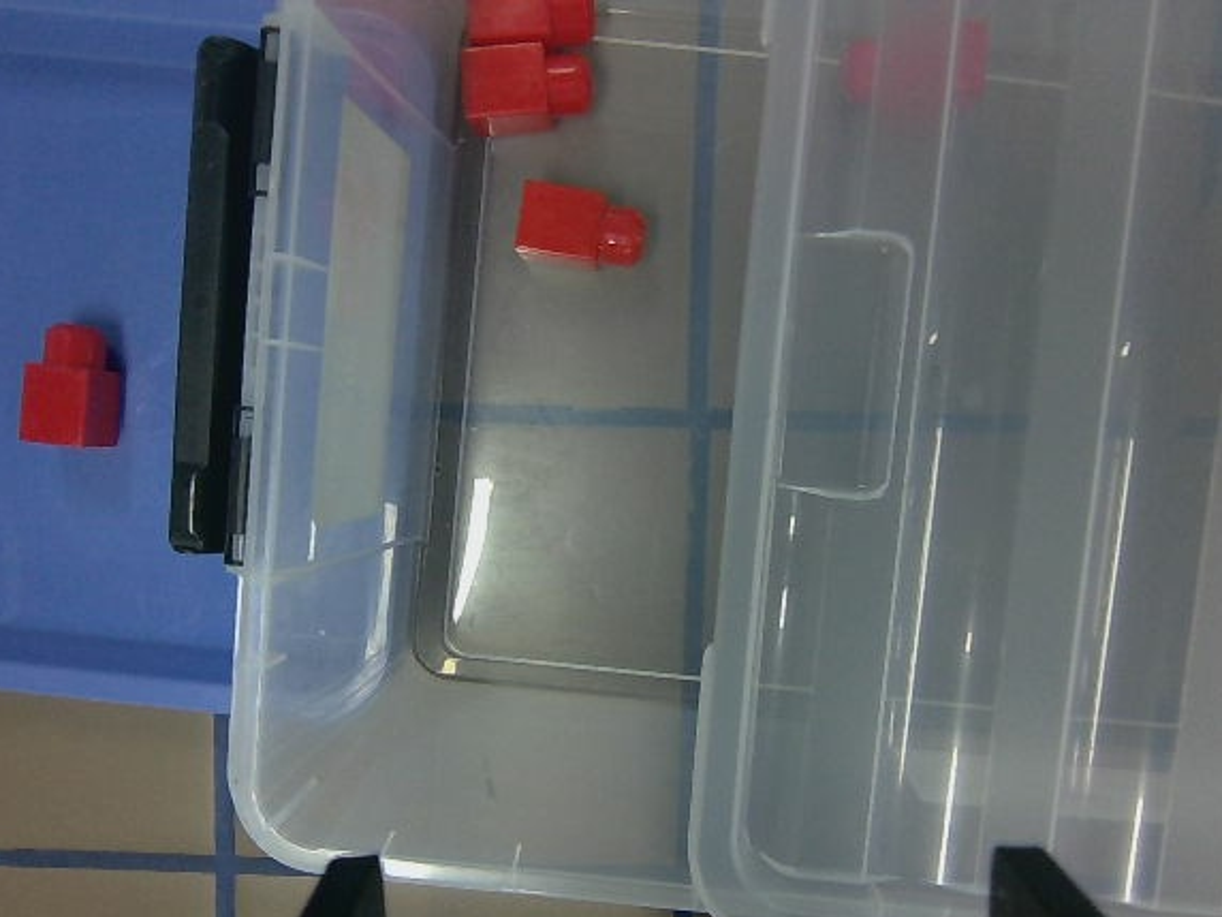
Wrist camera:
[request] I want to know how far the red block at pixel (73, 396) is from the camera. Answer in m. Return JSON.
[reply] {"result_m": 0.460}
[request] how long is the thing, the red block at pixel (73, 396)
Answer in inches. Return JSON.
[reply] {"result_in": 2.2}
